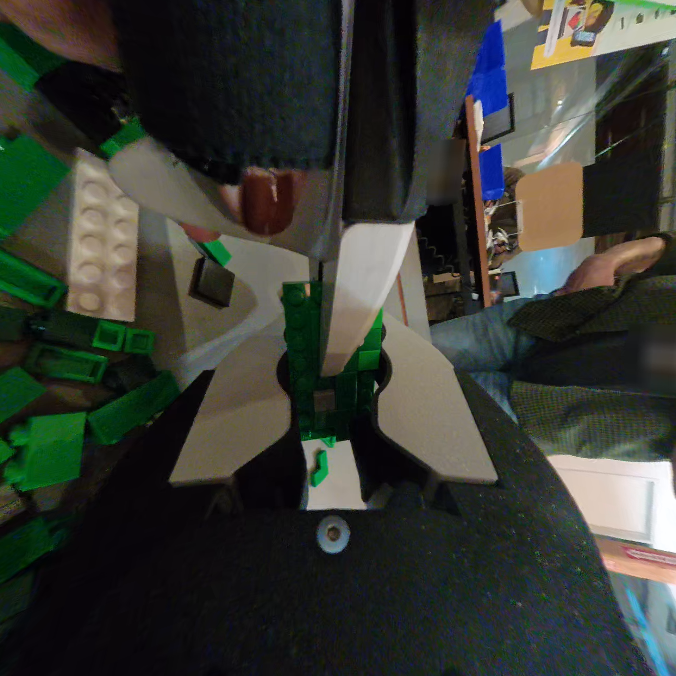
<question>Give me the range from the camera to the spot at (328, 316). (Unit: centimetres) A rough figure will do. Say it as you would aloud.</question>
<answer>Seven centimetres.</answer>
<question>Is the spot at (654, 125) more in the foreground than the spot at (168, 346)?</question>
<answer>No.</answer>
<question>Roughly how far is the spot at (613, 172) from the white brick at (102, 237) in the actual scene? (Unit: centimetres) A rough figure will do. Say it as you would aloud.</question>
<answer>One hundred sixty-five centimetres.</answer>
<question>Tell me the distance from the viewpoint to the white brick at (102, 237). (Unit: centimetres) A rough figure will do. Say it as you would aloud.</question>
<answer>Eight centimetres.</answer>
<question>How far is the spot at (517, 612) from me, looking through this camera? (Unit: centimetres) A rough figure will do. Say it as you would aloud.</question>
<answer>Four centimetres.</answer>
